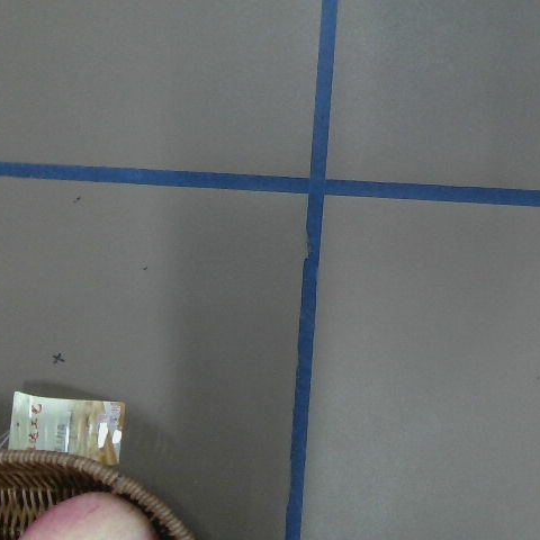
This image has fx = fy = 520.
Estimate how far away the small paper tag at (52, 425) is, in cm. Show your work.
Real span ≈ 7.2 cm
Edge pixels: (11, 421), (121, 434)
Span in pixels = √((121 − 11)² + (434 − 421)²) = 111 px
Distance from the camera = focal length × real span ÷ span in pixels = 520 × 7.2 ÷ 111 = 33.7 cm
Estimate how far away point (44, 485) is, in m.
0.329
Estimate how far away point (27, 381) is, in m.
0.348
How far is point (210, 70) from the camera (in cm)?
33.7
